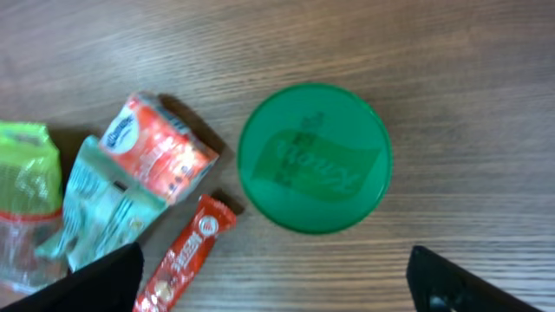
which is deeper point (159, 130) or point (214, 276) point (214, 276)
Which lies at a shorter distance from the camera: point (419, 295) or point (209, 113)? point (419, 295)
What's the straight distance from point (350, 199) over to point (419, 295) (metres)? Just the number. 0.040
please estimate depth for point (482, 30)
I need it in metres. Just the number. 0.167
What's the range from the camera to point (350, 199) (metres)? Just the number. 0.113
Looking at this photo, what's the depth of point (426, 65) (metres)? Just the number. 0.176
